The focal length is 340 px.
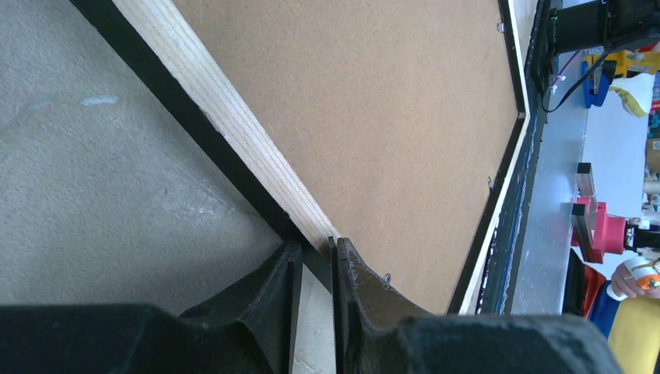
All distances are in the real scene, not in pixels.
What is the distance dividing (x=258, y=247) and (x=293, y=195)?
1.14 inches

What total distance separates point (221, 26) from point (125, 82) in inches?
1.47

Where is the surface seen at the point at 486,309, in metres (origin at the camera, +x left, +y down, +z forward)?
(-0.169, 0.133, 0.371)

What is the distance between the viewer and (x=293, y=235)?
14.4cm

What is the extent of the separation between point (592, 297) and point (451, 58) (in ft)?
3.694

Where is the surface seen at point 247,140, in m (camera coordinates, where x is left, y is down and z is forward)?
(0.030, -0.017, 0.116)

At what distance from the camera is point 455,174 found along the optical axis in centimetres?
27.9

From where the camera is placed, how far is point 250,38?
0.408 ft

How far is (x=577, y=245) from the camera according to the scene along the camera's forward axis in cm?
95.2

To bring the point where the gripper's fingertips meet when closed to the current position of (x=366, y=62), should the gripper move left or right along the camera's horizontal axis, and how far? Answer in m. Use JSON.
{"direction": "right", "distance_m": 0.024}

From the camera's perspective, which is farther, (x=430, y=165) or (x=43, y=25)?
(x=430, y=165)

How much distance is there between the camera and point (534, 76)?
45.3 cm

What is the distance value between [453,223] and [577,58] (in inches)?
23.30

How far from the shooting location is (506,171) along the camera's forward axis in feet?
1.186

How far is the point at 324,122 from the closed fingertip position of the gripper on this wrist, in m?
0.057

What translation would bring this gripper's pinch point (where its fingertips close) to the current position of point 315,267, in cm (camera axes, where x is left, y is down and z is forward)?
(0.1, 1.2, 1.0)

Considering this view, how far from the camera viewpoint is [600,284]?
3.448 feet

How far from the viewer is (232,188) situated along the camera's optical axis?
130 millimetres

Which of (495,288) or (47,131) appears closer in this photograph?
(47,131)

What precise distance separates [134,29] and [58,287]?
0.074 m

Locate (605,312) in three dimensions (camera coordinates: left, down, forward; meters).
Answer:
(-0.794, 0.359, 0.971)

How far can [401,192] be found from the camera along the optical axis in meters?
0.216

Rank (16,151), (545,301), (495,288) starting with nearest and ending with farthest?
(16,151) < (495,288) < (545,301)

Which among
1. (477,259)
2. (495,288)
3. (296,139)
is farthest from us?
(495,288)

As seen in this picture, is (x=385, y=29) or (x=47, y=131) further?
(x=385, y=29)

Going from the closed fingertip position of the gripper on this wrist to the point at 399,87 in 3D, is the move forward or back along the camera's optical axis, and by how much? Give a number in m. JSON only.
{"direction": "forward", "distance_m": 0.056}
